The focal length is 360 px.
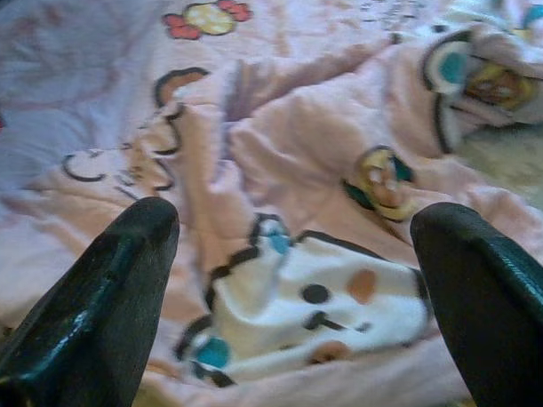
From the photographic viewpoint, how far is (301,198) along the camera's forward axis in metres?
0.320

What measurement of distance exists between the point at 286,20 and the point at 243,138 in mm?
253

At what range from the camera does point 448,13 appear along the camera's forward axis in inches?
16.52

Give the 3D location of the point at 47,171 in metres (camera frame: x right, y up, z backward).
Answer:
(-0.184, 0.026, -0.290)

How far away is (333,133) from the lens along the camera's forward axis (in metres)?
0.309

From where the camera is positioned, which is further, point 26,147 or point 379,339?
point 26,147

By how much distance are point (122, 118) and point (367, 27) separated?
34.2 centimetres

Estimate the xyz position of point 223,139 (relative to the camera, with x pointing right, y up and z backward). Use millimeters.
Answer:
(-40, 53, -297)

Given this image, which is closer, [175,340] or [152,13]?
[175,340]

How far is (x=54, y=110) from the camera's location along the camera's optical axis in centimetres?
35.6

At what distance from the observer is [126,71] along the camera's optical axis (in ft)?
1.297

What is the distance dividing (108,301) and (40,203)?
262 mm

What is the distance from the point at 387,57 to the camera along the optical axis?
1.162 feet

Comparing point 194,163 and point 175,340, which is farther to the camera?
point 194,163

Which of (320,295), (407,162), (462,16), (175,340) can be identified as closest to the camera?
(175,340)

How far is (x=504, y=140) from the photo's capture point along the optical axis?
415mm

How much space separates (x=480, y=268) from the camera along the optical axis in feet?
0.227

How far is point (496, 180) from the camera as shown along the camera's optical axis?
15.20 inches

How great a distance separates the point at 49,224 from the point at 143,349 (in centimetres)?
23.3

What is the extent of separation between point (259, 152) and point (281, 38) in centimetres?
21.8

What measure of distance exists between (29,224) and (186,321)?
13.7cm

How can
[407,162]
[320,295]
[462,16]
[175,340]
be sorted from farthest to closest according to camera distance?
[462,16] > [407,162] > [320,295] > [175,340]

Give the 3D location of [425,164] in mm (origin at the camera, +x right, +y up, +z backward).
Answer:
(145, 36, -334)
